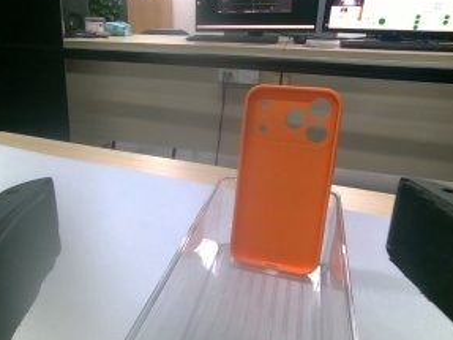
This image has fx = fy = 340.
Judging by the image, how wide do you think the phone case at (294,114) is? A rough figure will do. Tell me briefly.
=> Probably around 3 in.
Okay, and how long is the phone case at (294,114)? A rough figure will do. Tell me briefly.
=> About 6 in.
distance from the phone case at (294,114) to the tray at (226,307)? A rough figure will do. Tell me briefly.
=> The distance is about 6 in.
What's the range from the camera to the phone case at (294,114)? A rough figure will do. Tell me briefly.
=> Estimated at 11 in.
